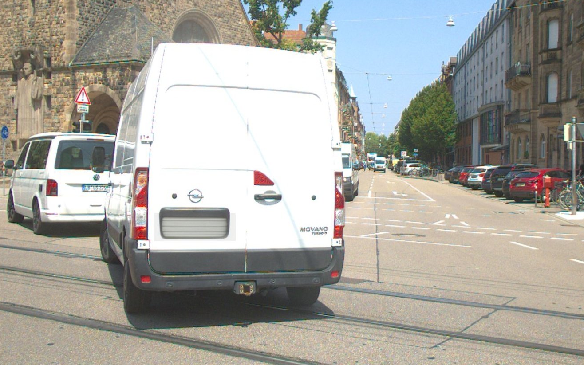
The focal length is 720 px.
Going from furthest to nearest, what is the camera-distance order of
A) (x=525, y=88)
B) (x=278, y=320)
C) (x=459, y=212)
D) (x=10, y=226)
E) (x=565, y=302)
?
1. (x=525, y=88)
2. (x=459, y=212)
3. (x=10, y=226)
4. (x=565, y=302)
5. (x=278, y=320)

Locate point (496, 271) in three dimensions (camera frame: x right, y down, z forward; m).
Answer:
(2.98, 1.24, 10.35)

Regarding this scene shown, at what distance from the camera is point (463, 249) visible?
1336 cm

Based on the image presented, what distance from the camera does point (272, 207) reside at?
6485 mm

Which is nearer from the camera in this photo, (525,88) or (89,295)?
(89,295)

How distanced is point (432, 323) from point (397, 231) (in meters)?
10.0

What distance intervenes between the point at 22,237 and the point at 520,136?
5283cm

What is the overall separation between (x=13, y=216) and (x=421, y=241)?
11.2 meters

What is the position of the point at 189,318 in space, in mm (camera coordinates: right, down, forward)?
(-954, 1202, 6758)

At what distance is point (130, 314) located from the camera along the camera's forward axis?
22.1 ft

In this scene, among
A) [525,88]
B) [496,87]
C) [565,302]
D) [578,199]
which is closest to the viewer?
[565,302]

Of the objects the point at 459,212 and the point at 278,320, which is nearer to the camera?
the point at 278,320

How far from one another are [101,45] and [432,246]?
118 feet

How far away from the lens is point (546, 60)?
49634mm

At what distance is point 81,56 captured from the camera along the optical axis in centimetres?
4464

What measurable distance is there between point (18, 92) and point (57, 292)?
41.7 meters

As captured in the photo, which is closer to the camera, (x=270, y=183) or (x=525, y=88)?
(x=270, y=183)

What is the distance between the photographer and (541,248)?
45.0ft

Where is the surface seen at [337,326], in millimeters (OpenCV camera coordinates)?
(426, 1280, 6704)

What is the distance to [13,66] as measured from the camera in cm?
4742

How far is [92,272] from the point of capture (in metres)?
9.72

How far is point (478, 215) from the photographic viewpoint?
23.8 m

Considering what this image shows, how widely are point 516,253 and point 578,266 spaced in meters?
1.63
